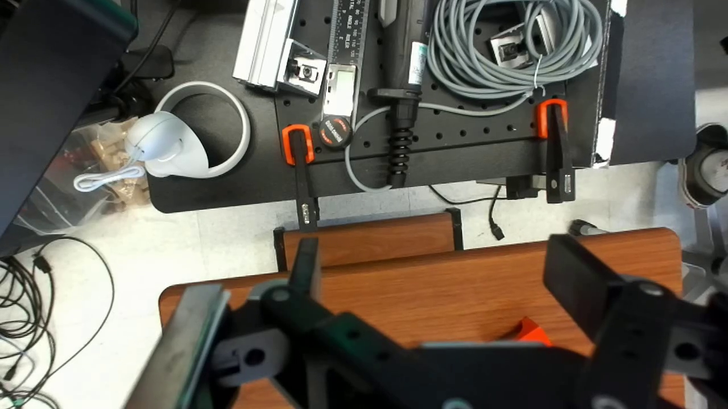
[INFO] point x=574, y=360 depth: 9.1 centimetres
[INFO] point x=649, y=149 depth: 48.2 centimetres
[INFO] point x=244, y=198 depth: 45.4 centimetres
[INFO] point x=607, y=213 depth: 134.3 centimetres
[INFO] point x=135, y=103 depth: 41.7 centimetres
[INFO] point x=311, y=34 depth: 43.6 centimetres
